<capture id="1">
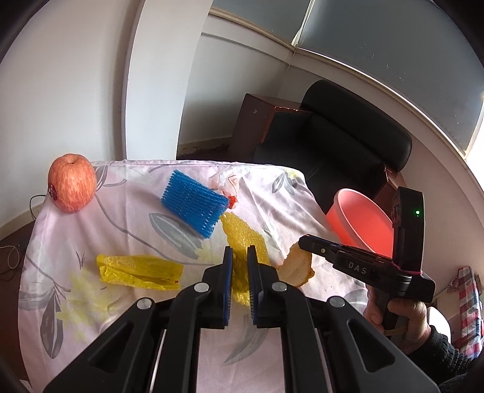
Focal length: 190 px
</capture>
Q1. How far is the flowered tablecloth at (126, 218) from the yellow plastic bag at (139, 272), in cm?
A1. 9.4 cm.

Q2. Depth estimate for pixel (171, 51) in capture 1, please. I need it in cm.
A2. 48.9 cm.

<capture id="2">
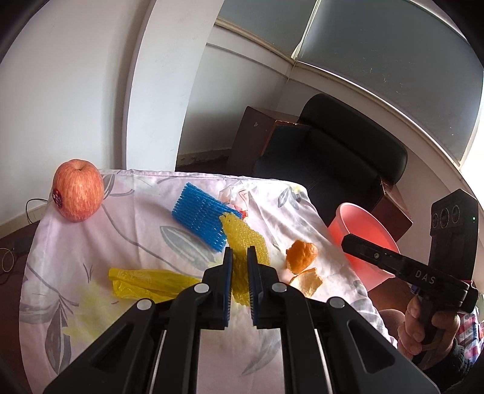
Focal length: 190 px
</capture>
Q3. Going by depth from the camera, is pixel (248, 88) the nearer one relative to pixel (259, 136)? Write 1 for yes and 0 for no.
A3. 0

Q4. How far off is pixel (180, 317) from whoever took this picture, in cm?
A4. 6.1 cm.

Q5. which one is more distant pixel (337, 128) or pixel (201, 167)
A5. Pixel (201, 167).

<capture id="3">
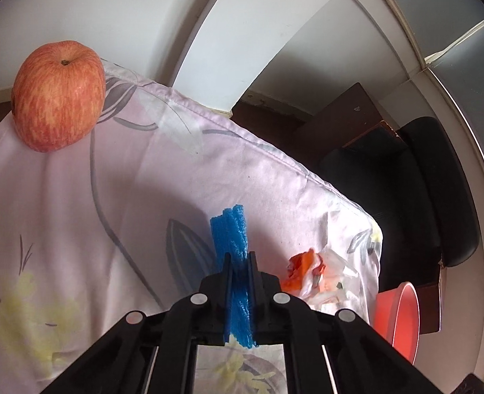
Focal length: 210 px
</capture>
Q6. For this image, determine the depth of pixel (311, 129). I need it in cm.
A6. 78.1 cm.

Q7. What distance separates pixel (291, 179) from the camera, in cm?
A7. 21.7 cm.

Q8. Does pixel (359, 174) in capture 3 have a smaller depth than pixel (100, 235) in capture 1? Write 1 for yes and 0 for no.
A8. 0

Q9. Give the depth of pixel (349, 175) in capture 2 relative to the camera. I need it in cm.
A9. 96.7 cm.

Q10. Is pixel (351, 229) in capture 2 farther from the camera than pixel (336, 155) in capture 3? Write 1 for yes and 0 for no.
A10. 0

